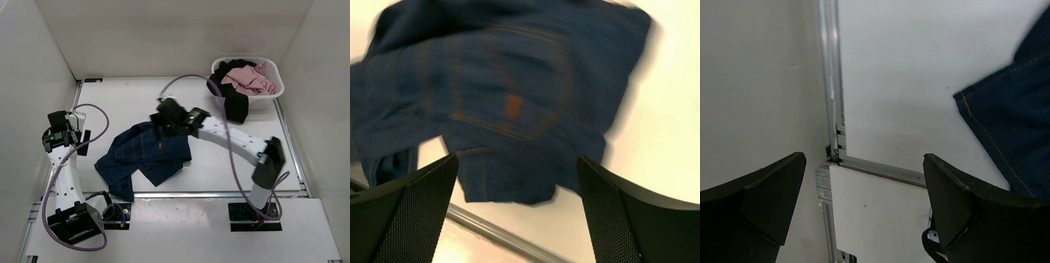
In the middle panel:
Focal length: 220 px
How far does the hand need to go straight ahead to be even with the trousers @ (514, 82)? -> That'd be 15 cm.
